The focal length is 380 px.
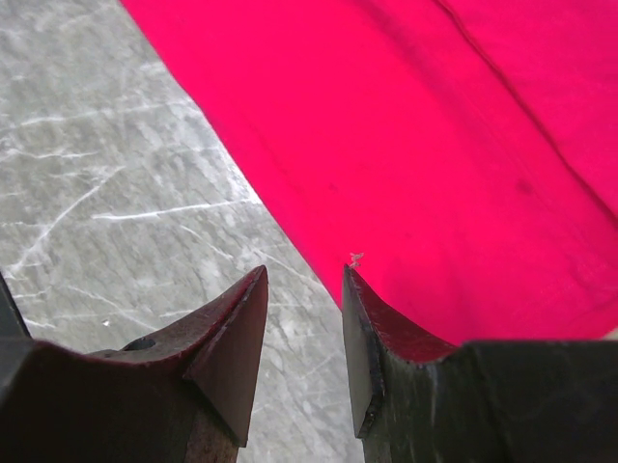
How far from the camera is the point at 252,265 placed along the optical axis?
10.54 inches

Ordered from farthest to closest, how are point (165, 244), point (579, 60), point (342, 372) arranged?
point (165, 244), point (342, 372), point (579, 60)

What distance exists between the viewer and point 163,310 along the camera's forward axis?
0.935 feet

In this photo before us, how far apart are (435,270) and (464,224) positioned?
0.033 metres

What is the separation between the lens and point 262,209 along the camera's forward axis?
0.264 metres

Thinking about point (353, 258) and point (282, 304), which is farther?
point (282, 304)

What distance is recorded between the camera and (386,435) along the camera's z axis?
68mm

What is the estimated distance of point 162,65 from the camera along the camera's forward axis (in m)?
0.273

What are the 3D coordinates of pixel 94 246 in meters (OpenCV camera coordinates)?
(-0.174, 0.013, 0.294)

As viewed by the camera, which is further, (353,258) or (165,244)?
(165,244)

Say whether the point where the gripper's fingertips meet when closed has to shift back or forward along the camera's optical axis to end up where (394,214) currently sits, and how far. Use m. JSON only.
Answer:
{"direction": "forward", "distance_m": 0.089}

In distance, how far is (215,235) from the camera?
0.272 meters

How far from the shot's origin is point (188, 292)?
279mm

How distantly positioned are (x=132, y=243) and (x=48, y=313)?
0.330 ft

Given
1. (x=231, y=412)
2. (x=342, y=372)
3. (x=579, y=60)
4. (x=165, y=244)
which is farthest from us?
(x=165, y=244)

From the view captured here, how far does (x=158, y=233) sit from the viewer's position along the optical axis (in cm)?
28.2

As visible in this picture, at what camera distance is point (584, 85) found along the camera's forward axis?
213 millimetres

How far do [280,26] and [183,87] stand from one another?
0.079 metres

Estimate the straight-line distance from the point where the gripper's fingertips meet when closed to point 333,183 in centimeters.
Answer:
10.8

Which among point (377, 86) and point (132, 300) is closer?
point (377, 86)

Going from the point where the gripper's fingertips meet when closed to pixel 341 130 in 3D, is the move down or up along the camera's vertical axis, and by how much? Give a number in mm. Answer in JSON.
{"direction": "up", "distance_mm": 82}

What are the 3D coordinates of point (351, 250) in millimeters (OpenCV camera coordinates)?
(23, 13, 246)

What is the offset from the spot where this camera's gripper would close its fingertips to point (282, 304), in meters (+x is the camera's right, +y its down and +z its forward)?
(-0.018, 0.034, 0.116)

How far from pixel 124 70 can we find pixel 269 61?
117 mm

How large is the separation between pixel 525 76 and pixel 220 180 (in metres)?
0.203

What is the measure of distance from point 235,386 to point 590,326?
0.731 ft

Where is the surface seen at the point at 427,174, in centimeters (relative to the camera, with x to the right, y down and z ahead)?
(6.8, -3.4, 23.4)
